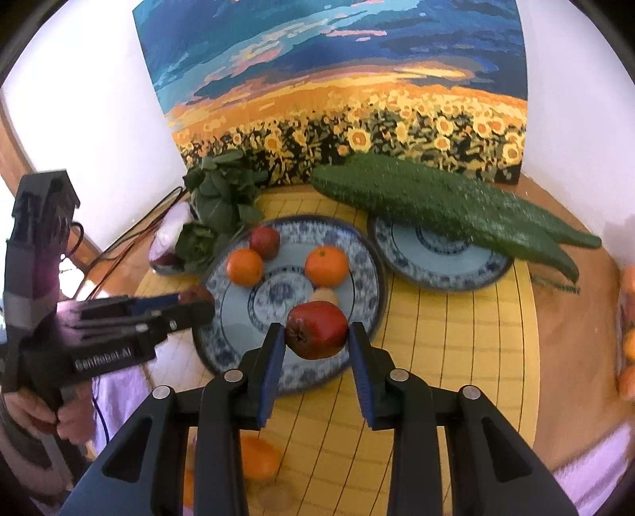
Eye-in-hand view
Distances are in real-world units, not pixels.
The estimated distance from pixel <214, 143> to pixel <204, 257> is seven inches.
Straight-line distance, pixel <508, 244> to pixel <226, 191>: eleven inches.
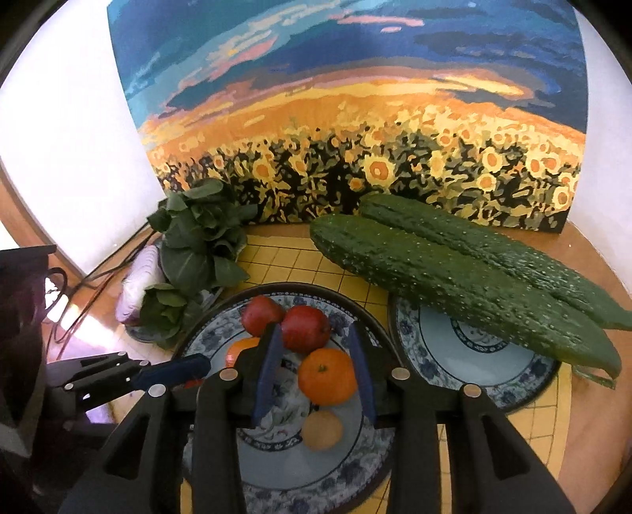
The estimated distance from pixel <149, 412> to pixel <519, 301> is seven inches.
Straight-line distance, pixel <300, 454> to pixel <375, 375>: four inches.
